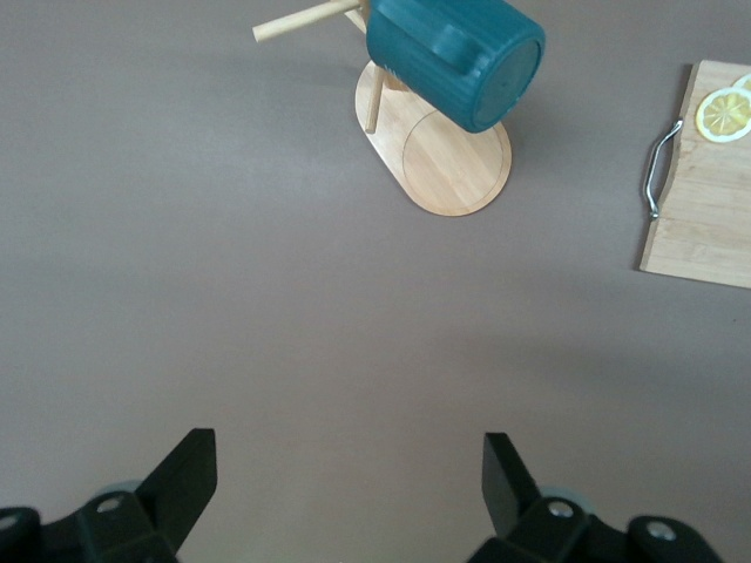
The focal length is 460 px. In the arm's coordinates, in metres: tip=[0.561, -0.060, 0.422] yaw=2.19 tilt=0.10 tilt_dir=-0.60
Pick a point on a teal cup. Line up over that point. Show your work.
Teal cup: at (467, 55)
Going straight down, the gripper lands at: (403, 293)
Gap right in the image ~ 0.055 m
Gap up in the image ~ 0.186 m
Image right, in the arm's axes = (cos(yaw), sin(yaw)) = (cos(2.19), sin(2.19)) = (-0.580, 0.814)
Image up, in the arm's axes = (-sin(yaw), cos(yaw)) = (-0.814, -0.580)
Move = gap right * image right + gap up * image up = 0.055 * (-0.580, 0.814) + 0.186 * (-0.814, -0.580) = (-0.183, -0.063) m
New position = tip + move = (0.561, -0.060) + (-0.183, -0.063) = (0.378, -0.123) m
Length of the move = sqrt((-0.183)**2 + (-0.063)**2) = 0.194 m
Lined up before the move (within 0.02 m)? 0.194 >= 0.02, so no
